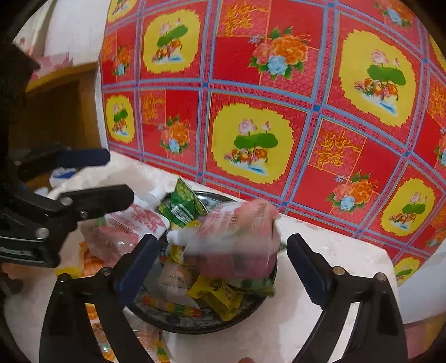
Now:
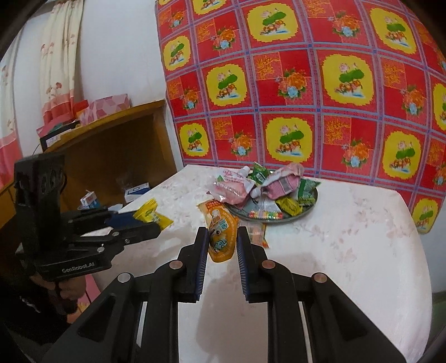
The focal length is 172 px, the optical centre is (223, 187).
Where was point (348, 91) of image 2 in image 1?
[376, 95]
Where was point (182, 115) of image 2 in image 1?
[110, 83]
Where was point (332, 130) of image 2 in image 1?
[329, 148]
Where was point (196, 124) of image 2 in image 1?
[123, 97]
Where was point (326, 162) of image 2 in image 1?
[303, 194]
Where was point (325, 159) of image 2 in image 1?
[302, 189]
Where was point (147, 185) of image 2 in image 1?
[73, 168]
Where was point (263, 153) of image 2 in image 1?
[204, 157]
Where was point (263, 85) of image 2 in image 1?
[225, 45]
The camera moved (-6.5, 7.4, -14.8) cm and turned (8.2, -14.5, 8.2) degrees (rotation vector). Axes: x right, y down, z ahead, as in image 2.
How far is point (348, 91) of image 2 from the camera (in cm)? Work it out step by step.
Same point in image 1: (376, 95)
Lens distortion: too large to triangulate
Depth by eye ≈ 23.1 cm
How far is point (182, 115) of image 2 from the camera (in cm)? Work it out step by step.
Same point in image 1: (110, 83)
Lens distortion: too large to triangulate
Depth by eye ≈ 48.8 cm
